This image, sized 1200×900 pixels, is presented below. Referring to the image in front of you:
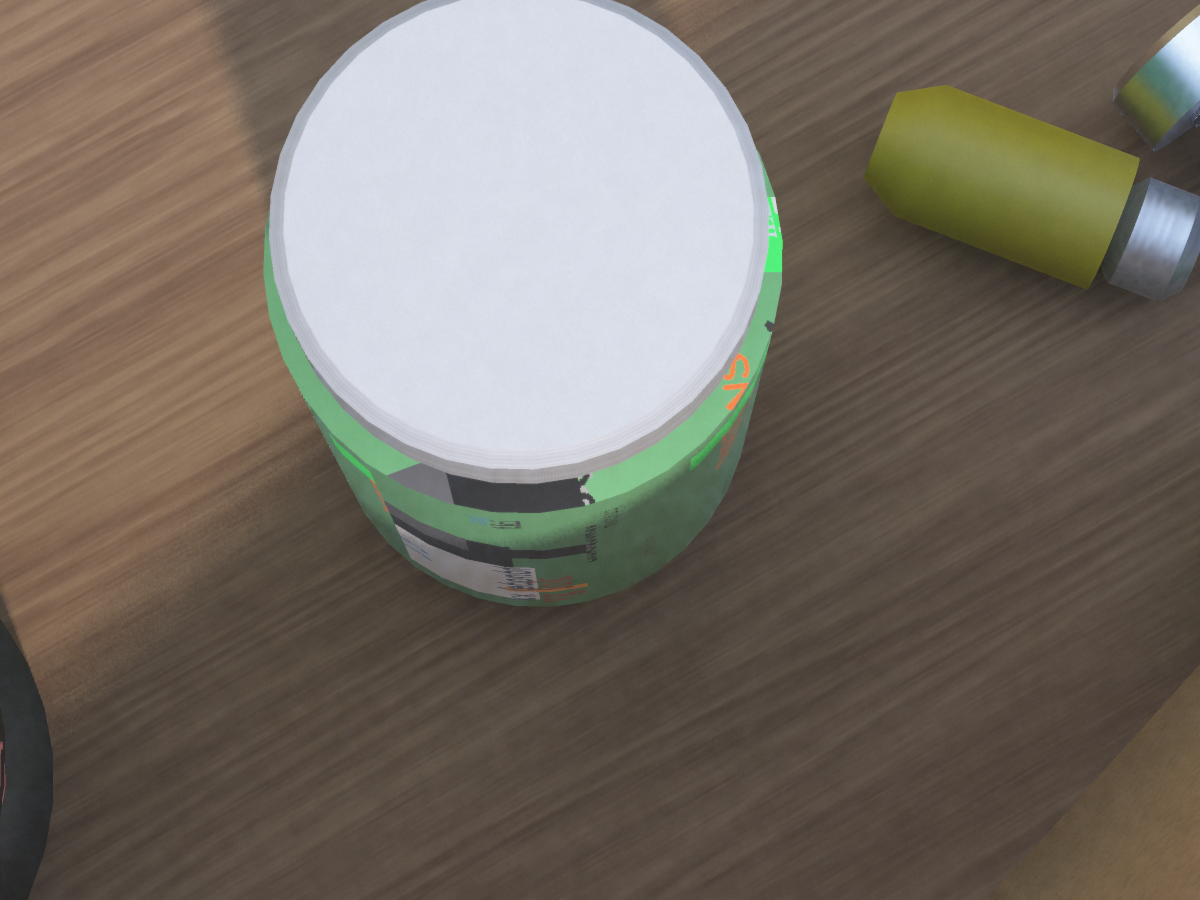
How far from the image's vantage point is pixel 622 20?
0.380m

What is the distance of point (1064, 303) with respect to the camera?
50.2 centimetres

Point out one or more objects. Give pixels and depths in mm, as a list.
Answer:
- jar [526, 289]: 374 mm

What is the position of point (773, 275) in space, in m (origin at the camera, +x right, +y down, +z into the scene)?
(0.022, -0.023, 0.393)

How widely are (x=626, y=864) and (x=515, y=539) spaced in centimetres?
9.3

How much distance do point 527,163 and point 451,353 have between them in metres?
0.026

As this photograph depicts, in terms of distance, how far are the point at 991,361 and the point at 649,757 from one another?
86mm

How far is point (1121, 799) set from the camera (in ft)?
1.403

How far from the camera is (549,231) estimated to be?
0.375m

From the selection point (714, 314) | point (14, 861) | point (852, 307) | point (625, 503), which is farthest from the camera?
point (852, 307)

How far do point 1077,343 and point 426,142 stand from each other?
0.527 feet

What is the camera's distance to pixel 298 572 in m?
0.495

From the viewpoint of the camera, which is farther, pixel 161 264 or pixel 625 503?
pixel 161 264

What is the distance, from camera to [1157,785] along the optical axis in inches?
15.79

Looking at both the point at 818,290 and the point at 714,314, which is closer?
the point at 714,314

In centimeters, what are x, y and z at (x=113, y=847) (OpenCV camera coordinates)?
(-7.8, 6.4, 48.8)

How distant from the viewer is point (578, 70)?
37.9cm

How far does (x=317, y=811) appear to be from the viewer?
0.489m
